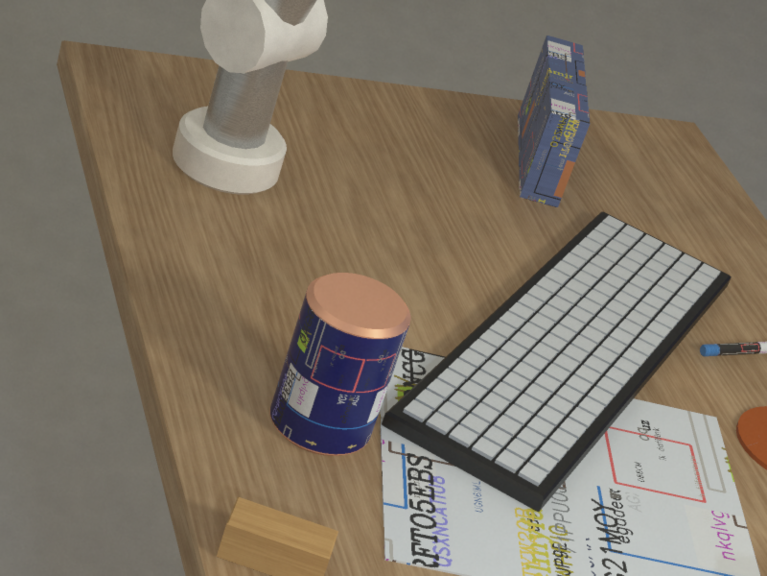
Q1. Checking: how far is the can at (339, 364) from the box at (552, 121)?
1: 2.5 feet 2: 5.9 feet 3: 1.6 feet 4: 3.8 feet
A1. 3

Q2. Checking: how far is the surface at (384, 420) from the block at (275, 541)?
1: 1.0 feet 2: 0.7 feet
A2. 2

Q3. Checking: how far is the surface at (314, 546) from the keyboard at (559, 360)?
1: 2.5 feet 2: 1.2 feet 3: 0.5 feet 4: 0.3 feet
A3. 2

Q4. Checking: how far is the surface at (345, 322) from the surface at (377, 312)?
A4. 0.1 feet.

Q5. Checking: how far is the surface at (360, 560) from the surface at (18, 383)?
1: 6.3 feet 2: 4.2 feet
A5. 2

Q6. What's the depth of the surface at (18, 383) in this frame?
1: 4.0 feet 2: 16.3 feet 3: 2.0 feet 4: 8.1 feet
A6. 4

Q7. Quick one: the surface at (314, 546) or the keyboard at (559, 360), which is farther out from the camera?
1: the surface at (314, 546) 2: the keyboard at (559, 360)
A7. 2

